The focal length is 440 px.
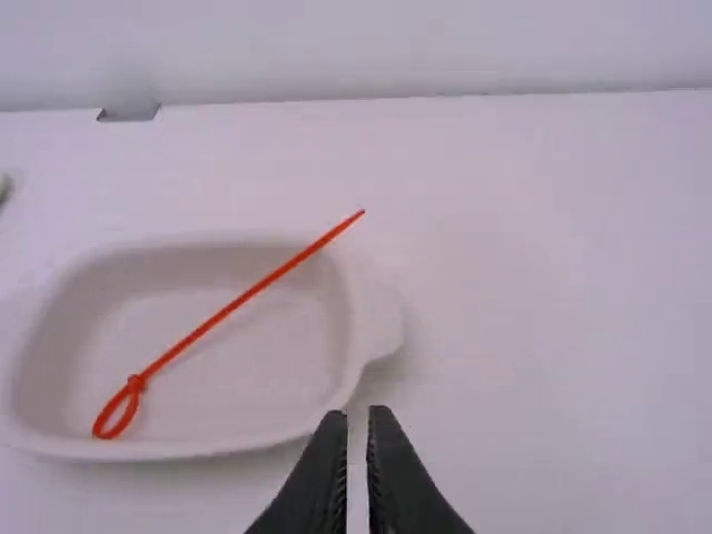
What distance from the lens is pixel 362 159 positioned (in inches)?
16.50

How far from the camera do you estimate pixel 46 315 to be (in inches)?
10.04

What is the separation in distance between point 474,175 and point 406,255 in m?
0.12

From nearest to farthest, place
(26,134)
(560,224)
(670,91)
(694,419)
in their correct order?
(694,419) → (560,224) → (26,134) → (670,91)

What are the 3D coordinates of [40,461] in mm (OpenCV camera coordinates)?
(-174, 104, 237)

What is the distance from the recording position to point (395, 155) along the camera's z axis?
42.3cm

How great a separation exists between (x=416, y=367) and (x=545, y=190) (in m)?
0.22

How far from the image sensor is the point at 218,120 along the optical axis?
47.4 cm

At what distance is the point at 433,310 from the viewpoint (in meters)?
0.30

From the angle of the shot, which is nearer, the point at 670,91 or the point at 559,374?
the point at 559,374

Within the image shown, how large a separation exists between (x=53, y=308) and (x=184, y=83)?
337mm

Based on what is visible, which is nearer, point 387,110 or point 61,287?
point 61,287

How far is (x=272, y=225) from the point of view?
36.0cm

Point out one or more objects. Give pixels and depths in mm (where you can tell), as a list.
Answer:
- looped cable tie [213,322]
- white dish [372,329]: 245 mm

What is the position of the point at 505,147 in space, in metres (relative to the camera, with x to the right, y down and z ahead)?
(0.147, -0.123, 0.430)

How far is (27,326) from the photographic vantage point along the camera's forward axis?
0.805 feet

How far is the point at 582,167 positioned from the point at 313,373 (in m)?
0.32

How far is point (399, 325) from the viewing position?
26.2cm
